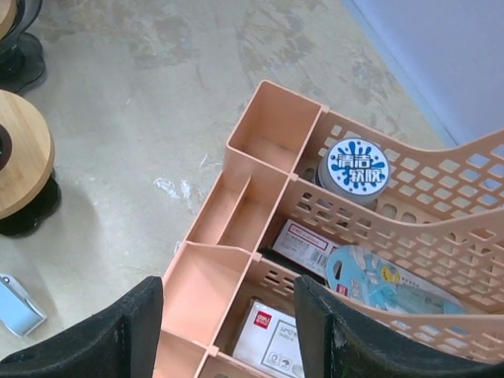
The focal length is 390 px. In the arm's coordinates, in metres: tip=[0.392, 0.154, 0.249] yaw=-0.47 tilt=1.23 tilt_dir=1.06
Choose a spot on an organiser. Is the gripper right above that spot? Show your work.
Organiser: at (452, 226)
Going straight down, the gripper lands at: (205, 335)
Error right in the image ≈ 0.185 m
Error up in the image ≈ 0.074 m
Image right, in the arm's axes = (cos(yaw), sin(yaw)) = (cos(-0.47), sin(-0.47)) = (0.892, -0.453)
Image up, in the arm's axes = (-sin(yaw), cos(yaw)) = (0.453, 0.892)
Move = error right × image right + error up × image up = 0.185 × (0.892, -0.453) + 0.074 × (0.453, 0.892) = (0.199, -0.018) m
Goal = tip + move = (0.392, 0.154) + (0.199, -0.018) = (0.591, 0.136) m
Length of the move = √(0.199² + (-0.018)²) = 0.200 m
Lined up (within 0.02 m)? 0.200 ≥ 0.02, so no
